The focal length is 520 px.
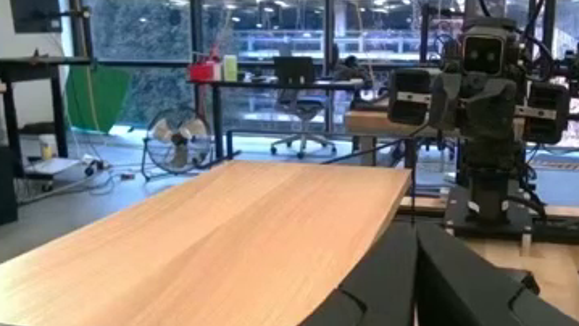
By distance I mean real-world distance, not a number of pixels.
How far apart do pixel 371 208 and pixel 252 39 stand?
439.6cm

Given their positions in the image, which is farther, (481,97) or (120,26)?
(120,26)

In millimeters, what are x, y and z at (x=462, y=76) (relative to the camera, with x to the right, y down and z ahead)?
(190, -95, 554)

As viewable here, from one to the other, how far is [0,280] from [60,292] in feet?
0.147

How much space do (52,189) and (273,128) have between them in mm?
1750

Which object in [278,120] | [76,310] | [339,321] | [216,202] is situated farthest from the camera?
[278,120]

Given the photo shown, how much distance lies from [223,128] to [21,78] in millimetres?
1564

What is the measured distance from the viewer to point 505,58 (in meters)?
0.550

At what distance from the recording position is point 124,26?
5016 millimetres

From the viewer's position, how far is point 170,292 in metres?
0.283

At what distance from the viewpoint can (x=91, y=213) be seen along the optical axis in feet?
11.892

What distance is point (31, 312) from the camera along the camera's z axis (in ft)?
0.898

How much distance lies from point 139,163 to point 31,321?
470.0cm

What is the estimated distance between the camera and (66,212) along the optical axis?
369.2 cm

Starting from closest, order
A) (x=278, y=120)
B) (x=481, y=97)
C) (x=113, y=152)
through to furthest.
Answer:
(x=481, y=97) < (x=278, y=120) < (x=113, y=152)

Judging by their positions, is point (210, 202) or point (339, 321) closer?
point (339, 321)

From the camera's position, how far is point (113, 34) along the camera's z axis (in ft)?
16.622

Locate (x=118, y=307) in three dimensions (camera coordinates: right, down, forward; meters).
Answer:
(-0.082, 0.071, 0.272)

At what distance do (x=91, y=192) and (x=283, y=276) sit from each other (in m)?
4.059

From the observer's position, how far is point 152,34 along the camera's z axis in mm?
4940

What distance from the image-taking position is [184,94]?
16.105ft

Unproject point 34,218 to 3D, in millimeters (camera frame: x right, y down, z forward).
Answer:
(-1591, 352, 3575)
